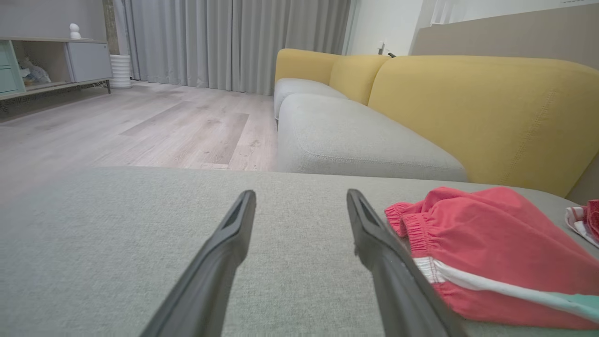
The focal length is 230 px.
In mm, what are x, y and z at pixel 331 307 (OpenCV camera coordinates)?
(26, 104, 182)

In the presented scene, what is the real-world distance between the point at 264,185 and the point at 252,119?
1.887 meters

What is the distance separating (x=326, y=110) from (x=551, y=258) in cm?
92.7

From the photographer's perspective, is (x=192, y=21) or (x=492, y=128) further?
(x=192, y=21)

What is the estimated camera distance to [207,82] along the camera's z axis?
10.939 ft

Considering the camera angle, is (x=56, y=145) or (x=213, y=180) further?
(x=56, y=145)

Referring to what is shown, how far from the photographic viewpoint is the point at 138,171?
365 mm

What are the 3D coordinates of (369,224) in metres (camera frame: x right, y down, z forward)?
(0.025, 0.016, 0.081)

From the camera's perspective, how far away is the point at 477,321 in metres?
0.182

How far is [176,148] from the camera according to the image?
1.332 m

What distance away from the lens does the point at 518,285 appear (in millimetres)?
177

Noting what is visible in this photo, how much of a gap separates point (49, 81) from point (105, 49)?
0.601 metres

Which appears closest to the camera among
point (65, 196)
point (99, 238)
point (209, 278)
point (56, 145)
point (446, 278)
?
point (209, 278)

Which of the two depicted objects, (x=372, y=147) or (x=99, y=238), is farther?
(x=372, y=147)

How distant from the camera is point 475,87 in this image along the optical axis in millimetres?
757

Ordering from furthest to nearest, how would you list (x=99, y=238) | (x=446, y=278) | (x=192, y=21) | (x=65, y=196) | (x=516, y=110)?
(x=192, y=21), (x=516, y=110), (x=65, y=196), (x=99, y=238), (x=446, y=278)

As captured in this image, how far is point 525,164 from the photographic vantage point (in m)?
0.622

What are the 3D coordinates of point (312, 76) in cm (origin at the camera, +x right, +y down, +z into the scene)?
(15.9, -120.1, 270.2)

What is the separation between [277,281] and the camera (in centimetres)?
19.7

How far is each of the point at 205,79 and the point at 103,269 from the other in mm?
3678

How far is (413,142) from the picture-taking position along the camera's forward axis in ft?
2.556

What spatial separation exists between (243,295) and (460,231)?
0.627ft

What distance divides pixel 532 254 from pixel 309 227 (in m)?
0.203
